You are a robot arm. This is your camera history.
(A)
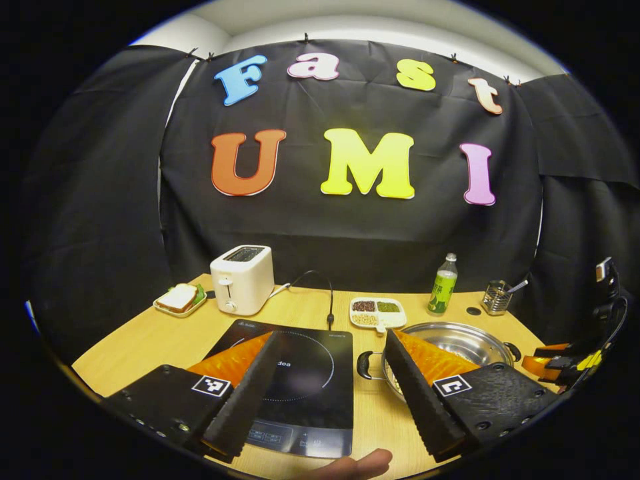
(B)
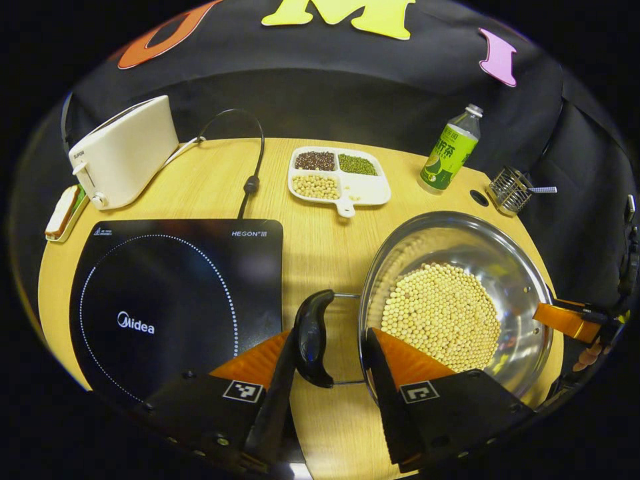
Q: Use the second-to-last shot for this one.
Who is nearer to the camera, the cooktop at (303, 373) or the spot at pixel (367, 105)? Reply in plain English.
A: Should be the cooktop at (303, 373).
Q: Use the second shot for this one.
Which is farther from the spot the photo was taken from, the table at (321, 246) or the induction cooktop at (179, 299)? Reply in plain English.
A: The table is the more distant one.
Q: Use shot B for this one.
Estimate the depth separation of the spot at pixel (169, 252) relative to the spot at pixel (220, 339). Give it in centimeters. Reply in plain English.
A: Roughly 3.9 centimetres farther from the camera.
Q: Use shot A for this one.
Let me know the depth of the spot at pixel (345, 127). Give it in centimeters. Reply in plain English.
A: 67.7 centimetres or so.
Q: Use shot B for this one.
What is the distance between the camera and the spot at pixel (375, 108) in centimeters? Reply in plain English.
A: Roughly 43.3 centimetres from the viewpoint.
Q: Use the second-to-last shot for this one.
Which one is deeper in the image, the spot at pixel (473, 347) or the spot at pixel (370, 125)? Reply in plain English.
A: The spot at pixel (370, 125).
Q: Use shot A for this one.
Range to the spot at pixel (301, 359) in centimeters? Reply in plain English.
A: About 32.3 centimetres from the camera.
